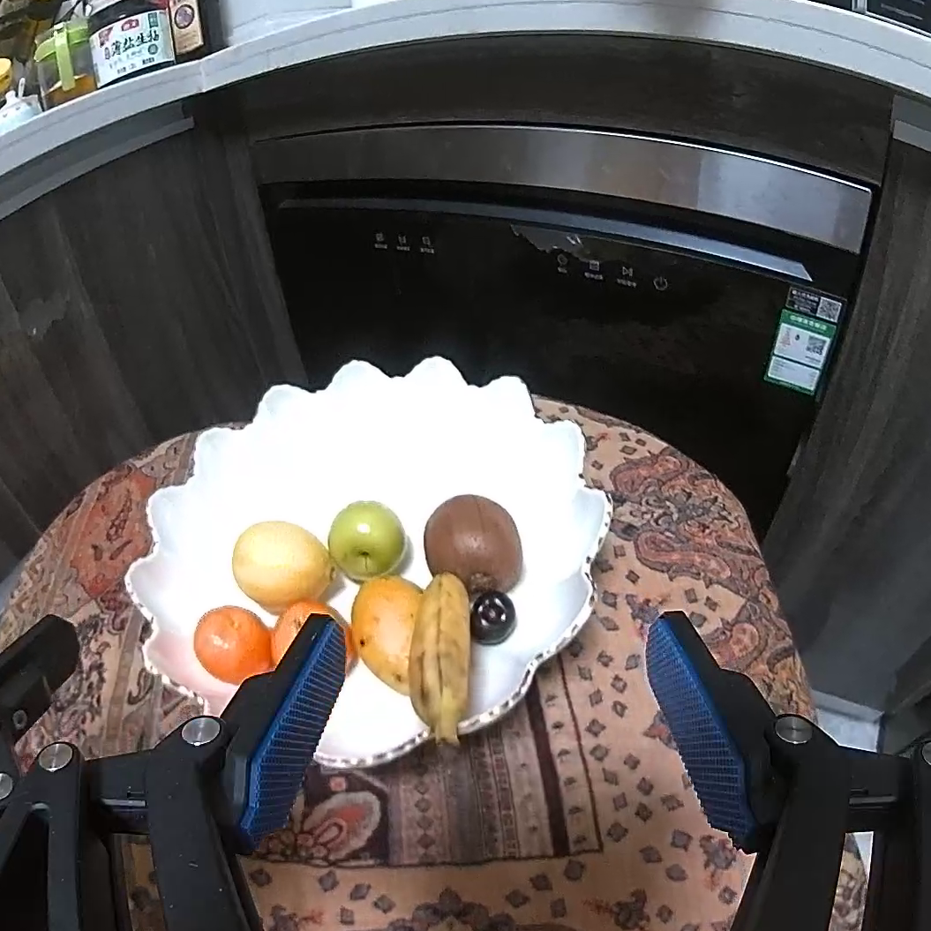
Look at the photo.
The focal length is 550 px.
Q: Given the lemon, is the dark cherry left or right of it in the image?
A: Right.
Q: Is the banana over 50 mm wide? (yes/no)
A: No.
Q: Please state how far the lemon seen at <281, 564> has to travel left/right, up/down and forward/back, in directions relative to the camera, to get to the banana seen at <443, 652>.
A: Right by 99 mm, down by 27 mm, back by 62 mm.
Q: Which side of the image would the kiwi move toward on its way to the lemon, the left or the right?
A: Left.
